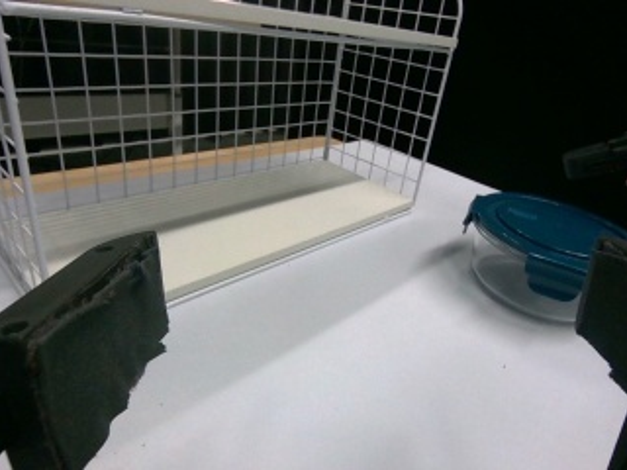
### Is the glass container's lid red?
No, it's blue.

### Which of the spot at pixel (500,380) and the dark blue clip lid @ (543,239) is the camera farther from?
the dark blue clip lid @ (543,239)

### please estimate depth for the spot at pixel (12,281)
0.319 metres

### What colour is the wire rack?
The wire rack is white.

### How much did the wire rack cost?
The photo can't show what the rack cost.

